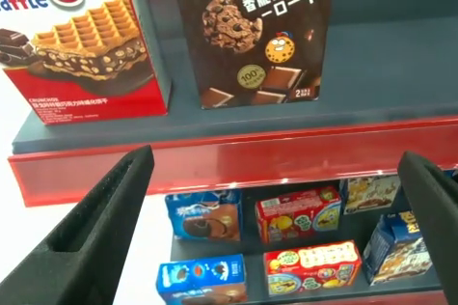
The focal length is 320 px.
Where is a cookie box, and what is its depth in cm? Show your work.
Position in the image: (318, 266)
Endpoints: (266, 275), (361, 261)
Apparent size = √((361 - 266)² + (275 - 261)²) = 96 px
Actual size ≈ 15.1 cm
Distance = focal length × actual size / apparent size = 320 × 15.1 / 96 = 50.3 cm
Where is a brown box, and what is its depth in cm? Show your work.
Position in the image: (255, 39)
Endpoints: (190, 54), (323, 54)
Apparent size = 323 - 190 = 133 px
Actual size ≈ 8.9 cm
Distance = focal length × actual size / apparent size = 320 × 8.9 / 133 = 21.4 cm
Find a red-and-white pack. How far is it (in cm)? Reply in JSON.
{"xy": [71, 53], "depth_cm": 19.7}
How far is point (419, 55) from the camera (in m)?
0.277
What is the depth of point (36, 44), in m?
0.192
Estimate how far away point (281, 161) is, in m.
0.236
